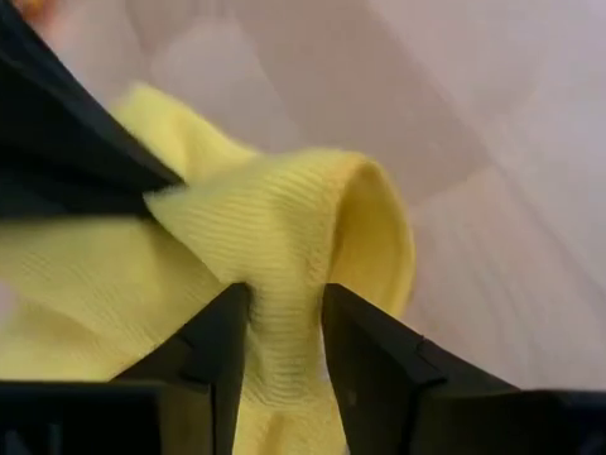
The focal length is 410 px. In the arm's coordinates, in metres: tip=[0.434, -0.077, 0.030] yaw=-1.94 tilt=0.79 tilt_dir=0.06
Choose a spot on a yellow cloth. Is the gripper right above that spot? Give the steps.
Yellow cloth: at (283, 223)
Spot straight below the gripper: (286, 302)
Offset right in the image ≈ 0.003 m
Offset up in the image ≈ 0.018 m
Image right, in the arm's axes = (cos(yaw), sin(yaw)) = (cos(-1.94), sin(-1.94)) = (-0.361, -0.933)
Image up, in the arm's axes = (-sin(yaw), cos(yaw)) = (0.933, -0.361)
Move = offset right × image right + offset up × image up = 0.003 × (-0.361, -0.933) + 0.018 × (0.933, -0.361) = (0.016, -0.009) m
Goal = tip + move = (0.434, -0.077) + (0.016, -0.009) = (0.450, -0.086) m
Distance to move = √(0.016² + (-0.009)²) = 0.018 m
Lined up (within 0.02 m)? 0.018 < 0.02, so yes
